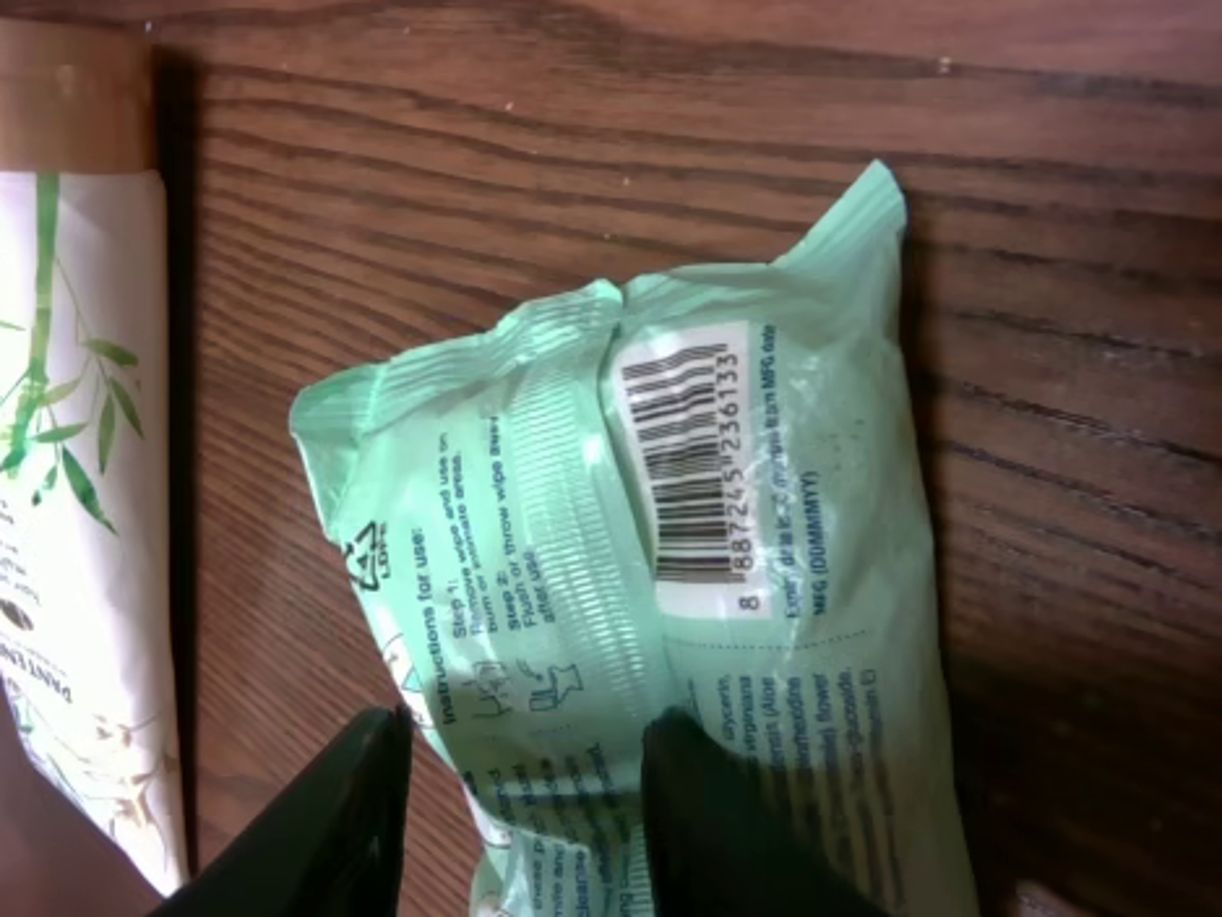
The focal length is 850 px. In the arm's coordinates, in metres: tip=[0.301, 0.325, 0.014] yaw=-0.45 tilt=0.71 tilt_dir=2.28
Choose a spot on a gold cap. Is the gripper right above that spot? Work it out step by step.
Gold cap: at (6, 95)
Where the gripper would land: (527, 756)
Error right in the picture ≈ -0.112 m
Error up in the picture ≈ 0.086 m
Picture right, in the arm's axes = (cos(yaw), sin(yaw)) = (cos(-0.45), sin(-0.45)) = (0.900, -0.435)
Picture up, in the arm's axes = (-sin(yaw), cos(yaw)) = (0.435, 0.900)
Move = error right × picture right + error up × picture up = -0.112 × (0.900, -0.435) + 0.086 × (0.435, 0.900) = (-0.063, 0.126) m
Target = tip + move = (0.301, 0.325) + (-0.063, 0.126) = (0.238, 0.451) m
Length of the move = √((-0.063)² + 0.126²) = 0.141 m
Lined up (within 0.02 m)? 0.141 ≥ 0.02, so no
